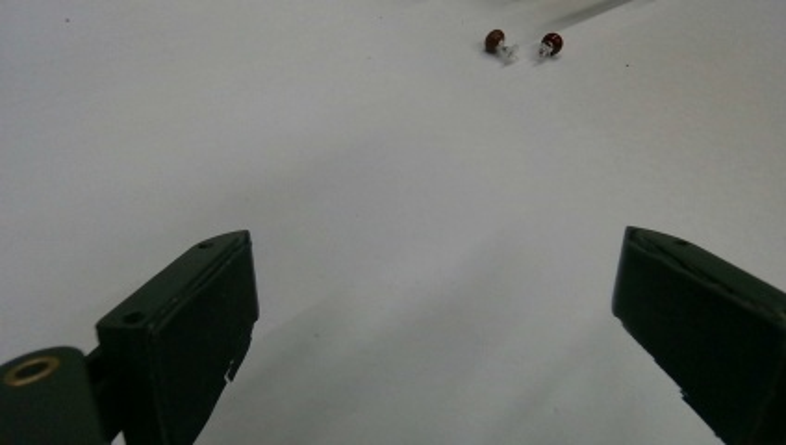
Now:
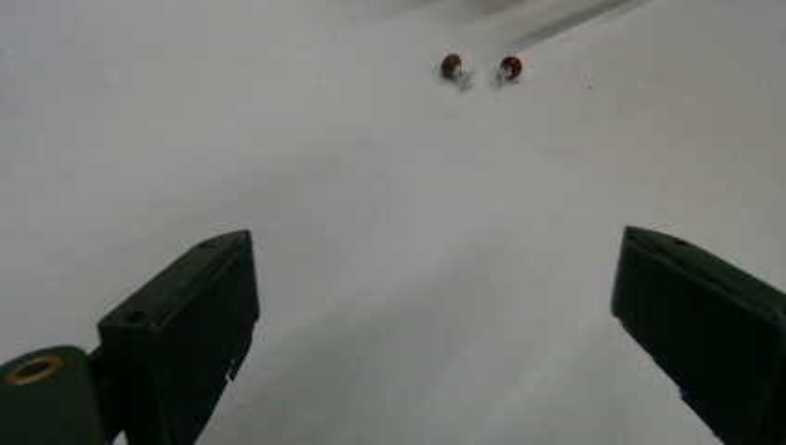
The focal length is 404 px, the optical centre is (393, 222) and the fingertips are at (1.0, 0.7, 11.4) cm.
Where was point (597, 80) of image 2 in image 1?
[635, 58]
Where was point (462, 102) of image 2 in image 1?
[504, 77]
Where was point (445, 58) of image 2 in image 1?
[489, 33]
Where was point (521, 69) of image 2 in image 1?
[562, 45]
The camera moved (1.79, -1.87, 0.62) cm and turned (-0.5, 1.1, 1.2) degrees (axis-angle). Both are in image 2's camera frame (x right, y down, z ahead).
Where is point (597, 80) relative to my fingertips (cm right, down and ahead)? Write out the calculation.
Match in image 1: (635, 58)
Lens distortion: small
Without the rotation = (635, 58) rotated by (0.5, -1.1, -1.2) degrees = (622, 51)
Shift in y = 51 − 80 = -29 px
Pixels from centre = 51 − 222 = -171 px
Depth = (focal length × move down − pixels from centre × move ahead) / shift = (404 × (-1.87) − (-171) × 0.62) / (-29) = (-755.48 − (-106.02)) / (-29) = -649.46 / (-29) = 22.4 cm
Right of the camera ≈ 11.5 cm
Down from the camera ≈ -8.0 cm
From the fingertips = (right, down, depth) − fingertips = (11.5, -8.0, 22.4) − (1.0, 0.7, 11.4) = (10.5, -8.7, 11.0) cm
Between the fingers? no
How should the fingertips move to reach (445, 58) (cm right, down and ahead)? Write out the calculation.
Match in image 1: (489, 33)
Lens distortion: small
Without the rotation = (489, 33) rotated by (0.5, -1.1, -1.2) degrees = (477, 28)
Shift in x = 477 − 445 = 32 px
Pixels from centre = 477 − 393 = 84 px
Depth = (focal length × move right − pixels from centre × move ahead) / shift = (404 × 1.79 − 84 × 0.62) / 32 = (723.16 − 52.08) / 32 = 671.08 / 32 = 21.0 cm
Right of the camera = (x − centre x) × depth / focal length = (445 − 393) × 21.0 / 404 = 2.7 cm
Down from the camera = (y − centre y) × depth / focal length = (58 − 222) × 21.0 / 404 = -8.5 cm
From the fingertips = (right, down, depth) − fingertips = (2.7, -8.5, 21.0) − (1.0, 0.7, 11.4) = (1.7, -9.2, 9.6) cm
Between the fingers? no
